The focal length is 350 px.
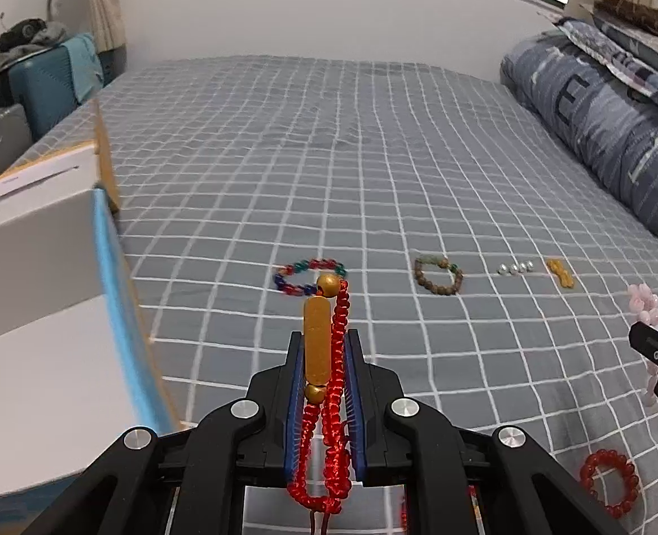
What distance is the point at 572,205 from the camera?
1.769ft

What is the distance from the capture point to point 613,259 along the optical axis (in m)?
0.41

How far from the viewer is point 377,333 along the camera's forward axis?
30.1 centimetres

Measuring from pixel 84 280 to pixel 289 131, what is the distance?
0.52 metres

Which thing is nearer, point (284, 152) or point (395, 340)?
point (395, 340)

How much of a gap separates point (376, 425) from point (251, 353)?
0.22m

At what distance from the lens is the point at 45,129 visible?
0.70 meters

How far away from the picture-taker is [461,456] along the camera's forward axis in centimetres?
6.3

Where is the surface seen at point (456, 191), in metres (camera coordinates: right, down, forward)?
(0.207, -0.124, 0.530)

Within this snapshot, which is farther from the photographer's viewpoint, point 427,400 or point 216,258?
point 216,258

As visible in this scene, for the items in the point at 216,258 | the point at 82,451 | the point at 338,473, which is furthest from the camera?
the point at 216,258

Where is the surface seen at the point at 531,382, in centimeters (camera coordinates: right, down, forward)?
(18.4, 10.5, 26.5)

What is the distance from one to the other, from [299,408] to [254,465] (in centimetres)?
2.4

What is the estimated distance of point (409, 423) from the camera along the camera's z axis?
0.232 feet

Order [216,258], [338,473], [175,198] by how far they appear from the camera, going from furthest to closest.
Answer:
[175,198] > [216,258] > [338,473]

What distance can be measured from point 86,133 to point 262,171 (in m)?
0.54

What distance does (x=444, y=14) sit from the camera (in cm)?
88.9

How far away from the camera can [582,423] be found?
23.0 centimetres

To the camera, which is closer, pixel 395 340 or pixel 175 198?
pixel 395 340

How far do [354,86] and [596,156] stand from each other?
27.01 inches

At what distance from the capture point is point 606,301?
0.34 m

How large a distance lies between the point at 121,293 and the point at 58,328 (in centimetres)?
16.7

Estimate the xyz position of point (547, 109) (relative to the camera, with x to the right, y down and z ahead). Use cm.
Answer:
(64.6, -46.2, 79.6)
